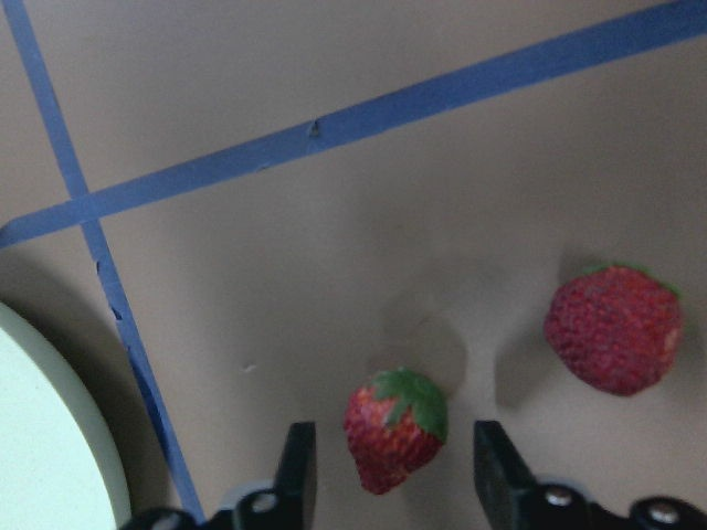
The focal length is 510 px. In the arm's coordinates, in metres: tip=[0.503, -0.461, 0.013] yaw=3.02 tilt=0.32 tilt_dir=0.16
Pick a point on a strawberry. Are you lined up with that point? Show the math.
Strawberry: pixel (396, 413)
Going straight down, the gripper lands at: (393, 451)
Offset right in the image ~ 0.002 m
Offset up in the image ~ 0.016 m
Image right, in the arm's axes = (cos(yaw), sin(yaw)) = (cos(3.02), sin(3.02)) = (-0.993, 0.121)
Image up, in the arm's axes = (-sin(yaw), cos(yaw)) = (-0.121, -0.993)
Move = offset right * image right + offset up * image up = 0.002 * (-0.993, 0.121) + 0.016 * (-0.121, -0.993) = (-0.004, -0.016) m
New position = tip + move = (0.503, -0.461) + (-0.004, -0.016) = (0.499, -0.477) m
Distance to move = sqrt((-0.004)**2 + (-0.016)**2) = 0.016 m
Lined up (within 0.02 m)? 0.016 < 0.02, so yes
